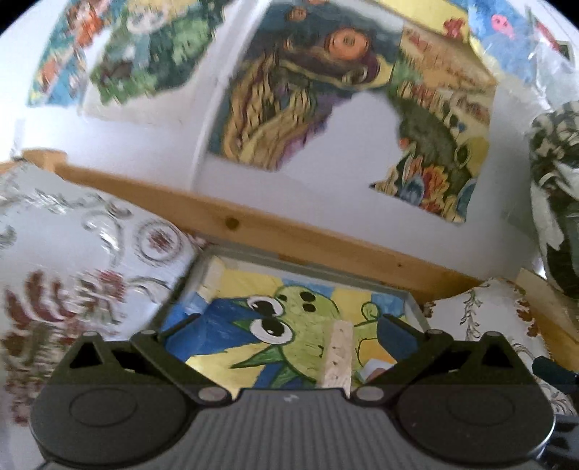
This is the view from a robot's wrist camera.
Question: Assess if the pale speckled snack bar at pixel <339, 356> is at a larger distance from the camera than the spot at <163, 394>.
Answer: Yes.

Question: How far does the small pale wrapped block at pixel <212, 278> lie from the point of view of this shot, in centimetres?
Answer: 36.3

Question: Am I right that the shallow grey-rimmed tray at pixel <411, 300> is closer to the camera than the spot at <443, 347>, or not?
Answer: No.

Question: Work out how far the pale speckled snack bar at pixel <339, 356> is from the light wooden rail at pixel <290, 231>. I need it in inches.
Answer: 7.9

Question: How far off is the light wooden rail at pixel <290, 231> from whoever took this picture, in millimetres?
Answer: 401

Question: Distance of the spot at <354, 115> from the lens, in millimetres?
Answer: 410

